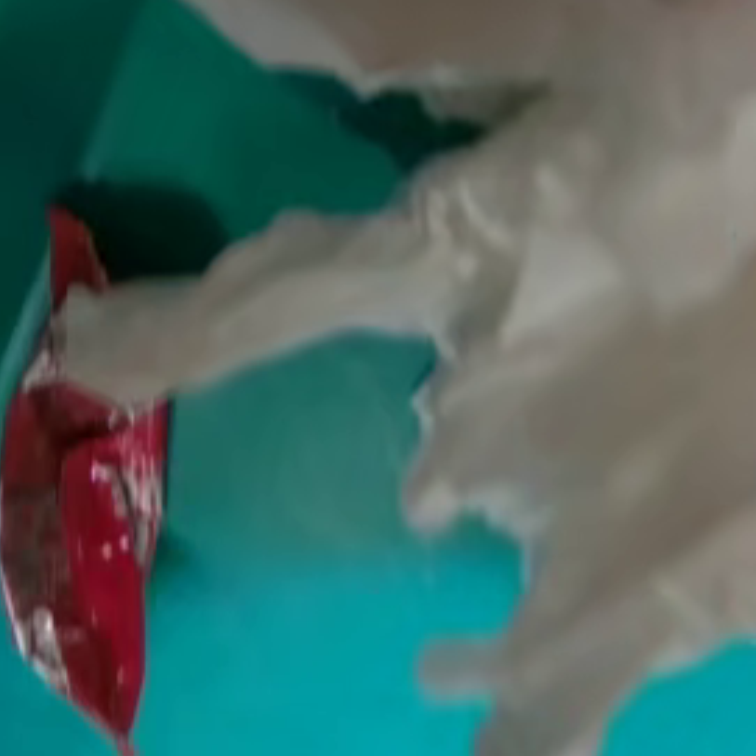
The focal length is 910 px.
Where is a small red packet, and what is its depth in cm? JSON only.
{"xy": [85, 447], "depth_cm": 13.6}
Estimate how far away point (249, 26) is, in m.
0.079
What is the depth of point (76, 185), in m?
0.121
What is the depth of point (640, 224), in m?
0.070
